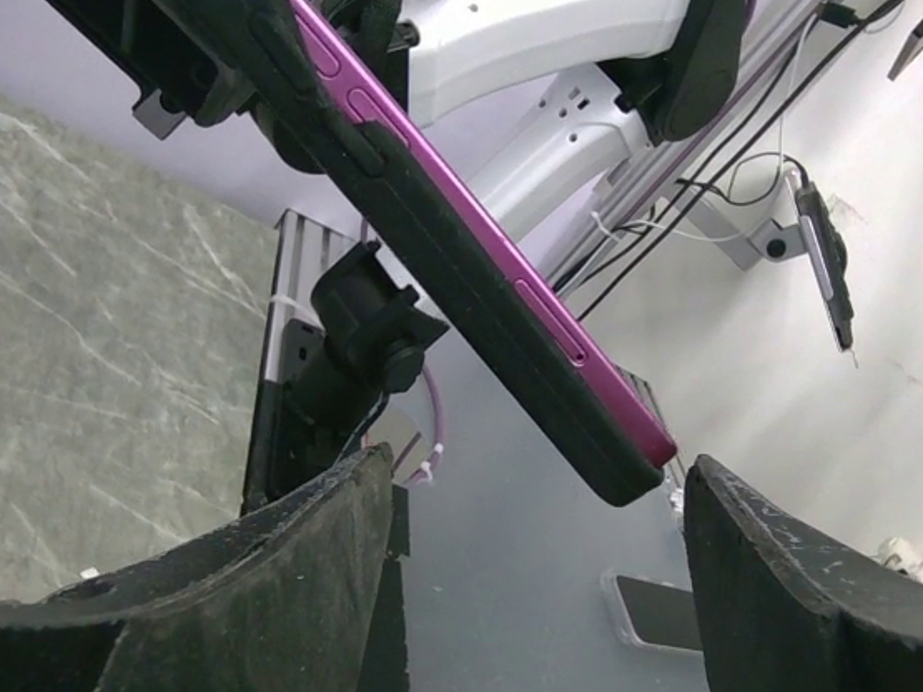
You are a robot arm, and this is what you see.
Find: distance between gripper tips and the black phone case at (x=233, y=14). [inches]
Answer: around 3.7 inches
